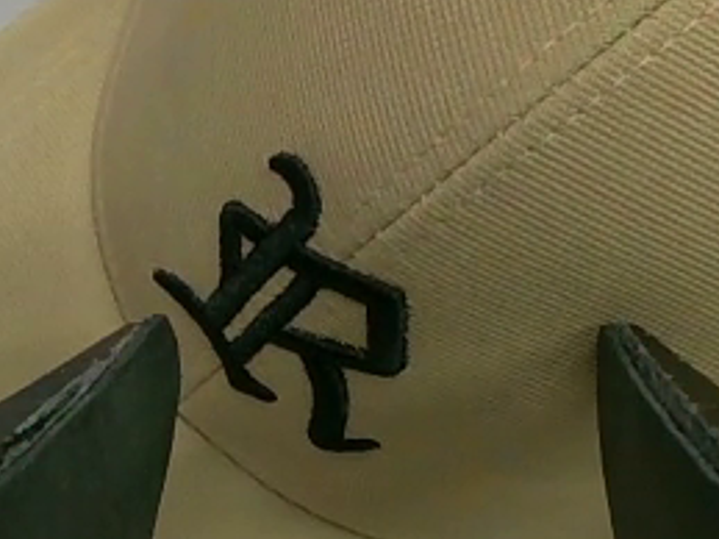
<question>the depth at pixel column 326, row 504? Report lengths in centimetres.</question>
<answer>around 19 cm</answer>
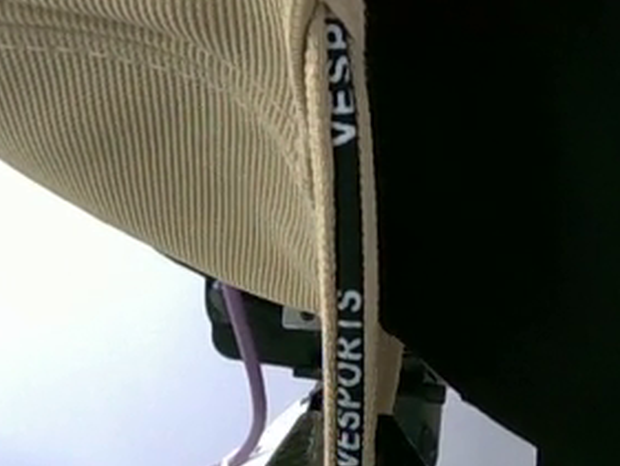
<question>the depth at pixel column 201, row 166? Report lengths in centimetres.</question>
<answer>around 14 cm</answer>
